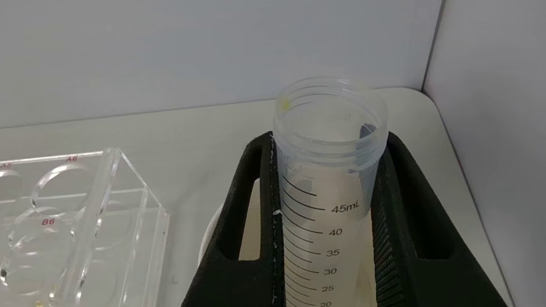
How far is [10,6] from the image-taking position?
0.804 feet

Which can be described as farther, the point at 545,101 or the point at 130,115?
the point at 130,115

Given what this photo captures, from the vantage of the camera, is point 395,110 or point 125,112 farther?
point 125,112

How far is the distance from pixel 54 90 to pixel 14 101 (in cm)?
3.7

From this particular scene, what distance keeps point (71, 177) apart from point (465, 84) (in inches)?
9.23

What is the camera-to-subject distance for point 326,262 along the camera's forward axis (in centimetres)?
12.6

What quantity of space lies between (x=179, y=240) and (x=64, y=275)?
0.290 ft

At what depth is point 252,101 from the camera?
316 millimetres

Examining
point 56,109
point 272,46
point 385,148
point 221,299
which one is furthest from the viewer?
point 56,109

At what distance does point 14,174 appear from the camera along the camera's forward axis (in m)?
0.207

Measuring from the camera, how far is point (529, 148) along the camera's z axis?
0.169 meters

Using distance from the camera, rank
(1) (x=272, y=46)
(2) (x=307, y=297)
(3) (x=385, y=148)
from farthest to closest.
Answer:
(1) (x=272, y=46)
(2) (x=307, y=297)
(3) (x=385, y=148)

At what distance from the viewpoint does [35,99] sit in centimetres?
30.9

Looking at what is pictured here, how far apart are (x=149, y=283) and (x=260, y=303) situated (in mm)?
174

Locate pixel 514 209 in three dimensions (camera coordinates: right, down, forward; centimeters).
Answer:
(12.4, 2.9, 18.8)

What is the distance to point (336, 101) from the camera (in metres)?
0.123

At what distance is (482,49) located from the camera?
20.3 centimetres

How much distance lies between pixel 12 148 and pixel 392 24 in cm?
31.0

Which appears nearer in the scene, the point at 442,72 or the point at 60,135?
the point at 442,72

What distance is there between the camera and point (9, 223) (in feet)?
0.623

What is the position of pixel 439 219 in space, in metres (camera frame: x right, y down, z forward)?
(0.040, 0.016, 0.090)

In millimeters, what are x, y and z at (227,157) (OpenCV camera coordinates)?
(-33, 3, 284)

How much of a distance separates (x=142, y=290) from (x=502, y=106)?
221 millimetres
